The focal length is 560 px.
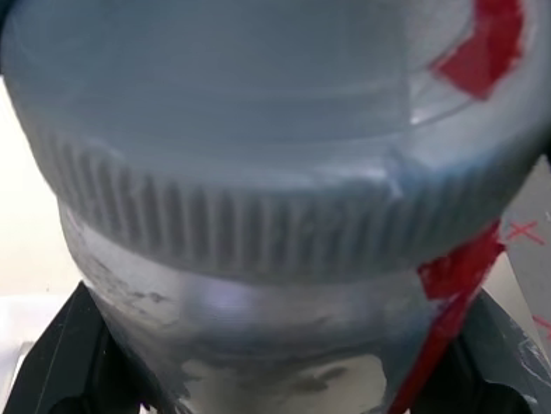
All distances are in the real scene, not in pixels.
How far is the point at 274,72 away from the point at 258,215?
1.4 cm

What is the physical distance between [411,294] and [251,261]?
0.80 inches

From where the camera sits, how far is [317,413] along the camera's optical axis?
0.08 m

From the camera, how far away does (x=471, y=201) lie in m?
0.06

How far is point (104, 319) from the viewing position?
8.5 cm

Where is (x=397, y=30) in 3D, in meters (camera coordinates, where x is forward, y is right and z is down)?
(0.058, 0.012, -0.018)

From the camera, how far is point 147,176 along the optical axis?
50mm

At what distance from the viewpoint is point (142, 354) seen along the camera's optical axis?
76 mm

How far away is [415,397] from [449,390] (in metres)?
0.01

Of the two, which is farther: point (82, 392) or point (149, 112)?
point (82, 392)

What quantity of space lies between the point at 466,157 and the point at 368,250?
12 millimetres

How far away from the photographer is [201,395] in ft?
0.25

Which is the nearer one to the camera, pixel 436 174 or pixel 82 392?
pixel 436 174

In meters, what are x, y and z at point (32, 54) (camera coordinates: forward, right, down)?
(0.057, -0.025, -0.016)

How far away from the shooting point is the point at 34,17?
0.196 ft

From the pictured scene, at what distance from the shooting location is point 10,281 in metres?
0.29

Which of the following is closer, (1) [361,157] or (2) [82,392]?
(1) [361,157]

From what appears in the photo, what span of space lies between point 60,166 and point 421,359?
0.06m

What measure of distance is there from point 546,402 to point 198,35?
0.210 ft

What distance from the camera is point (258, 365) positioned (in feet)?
0.22

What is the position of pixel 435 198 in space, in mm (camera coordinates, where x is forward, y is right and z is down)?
(51, 14, -1)
